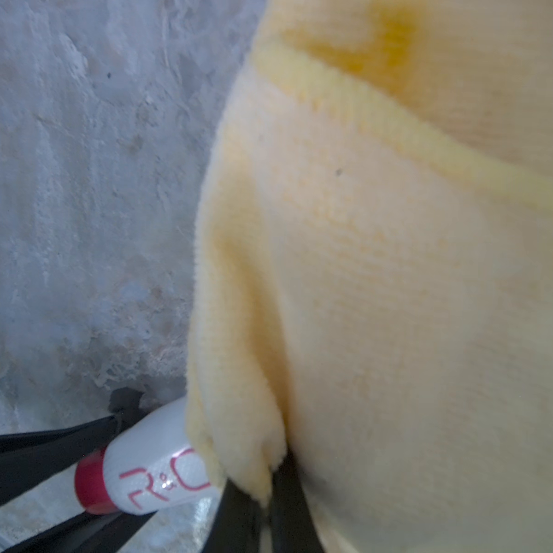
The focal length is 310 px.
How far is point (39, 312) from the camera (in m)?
0.149
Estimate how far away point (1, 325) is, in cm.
16.1
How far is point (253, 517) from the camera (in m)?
0.064
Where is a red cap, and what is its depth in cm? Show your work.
Pixel: (91, 490)
Edges: (86, 456), (100, 514)
Size in pixels = sqrt((100 - 86)**2 + (514 - 456)**2) = 60 px
True size ~ 2.2 cm
Distance = focal length * true size / size in pixels = 310 * 2.2 / 60 = 11.4 cm
